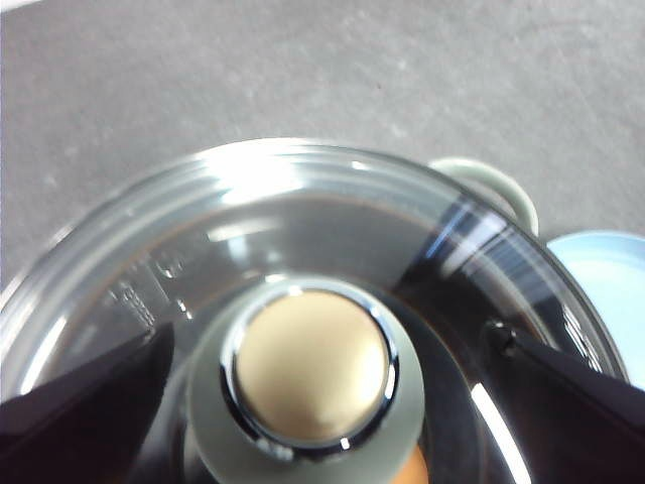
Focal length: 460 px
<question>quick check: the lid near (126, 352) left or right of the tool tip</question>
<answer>Going by the photo, left.</answer>
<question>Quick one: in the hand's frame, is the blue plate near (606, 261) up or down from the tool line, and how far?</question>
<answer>You'd move 2.6 inches down.</answer>
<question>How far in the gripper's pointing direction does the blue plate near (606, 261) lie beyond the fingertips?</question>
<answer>Something like 8.2 inches.</answer>
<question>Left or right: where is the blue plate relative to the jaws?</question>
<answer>Easy: right.</answer>
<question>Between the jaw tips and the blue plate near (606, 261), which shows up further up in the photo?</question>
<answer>The blue plate near (606, 261) is further up in the photo.</answer>
